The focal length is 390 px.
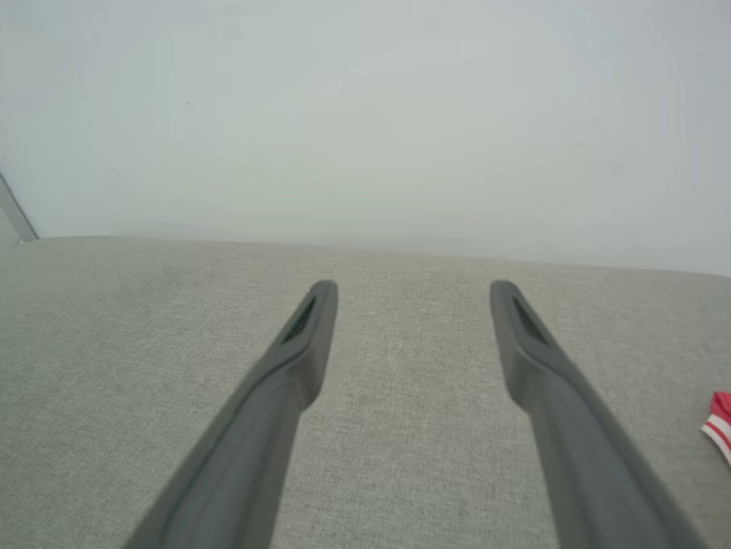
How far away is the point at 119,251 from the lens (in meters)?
0.57

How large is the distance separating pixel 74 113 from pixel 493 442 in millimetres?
898

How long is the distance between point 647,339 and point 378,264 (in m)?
0.29

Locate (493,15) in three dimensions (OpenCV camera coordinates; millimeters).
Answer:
(162, -331, 463)

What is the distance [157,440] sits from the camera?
0.28m

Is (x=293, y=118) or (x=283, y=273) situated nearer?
(x=283, y=273)

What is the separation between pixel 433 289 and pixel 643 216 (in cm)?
38.3

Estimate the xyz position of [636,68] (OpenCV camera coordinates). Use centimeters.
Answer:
(34.3, -26.2, 44.0)

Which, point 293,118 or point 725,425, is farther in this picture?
point 293,118

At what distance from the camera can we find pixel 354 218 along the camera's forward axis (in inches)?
26.61

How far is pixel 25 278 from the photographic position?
1.708 feet

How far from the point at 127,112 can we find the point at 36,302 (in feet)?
1.33

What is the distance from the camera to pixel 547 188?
0.55m

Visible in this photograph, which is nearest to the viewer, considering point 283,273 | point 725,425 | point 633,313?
point 725,425

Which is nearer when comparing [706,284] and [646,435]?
[646,435]

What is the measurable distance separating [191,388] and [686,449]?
0.35 metres

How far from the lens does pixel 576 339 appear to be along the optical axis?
12.24 inches

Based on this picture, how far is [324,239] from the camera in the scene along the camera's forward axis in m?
0.72

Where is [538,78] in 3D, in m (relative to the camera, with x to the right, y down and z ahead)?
(0.230, -0.263, 0.482)

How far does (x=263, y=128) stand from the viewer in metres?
0.64

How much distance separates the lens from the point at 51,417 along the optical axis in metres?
0.30

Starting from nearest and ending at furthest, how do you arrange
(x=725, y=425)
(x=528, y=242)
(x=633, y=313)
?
(x=725, y=425)
(x=633, y=313)
(x=528, y=242)

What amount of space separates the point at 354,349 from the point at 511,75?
423 millimetres
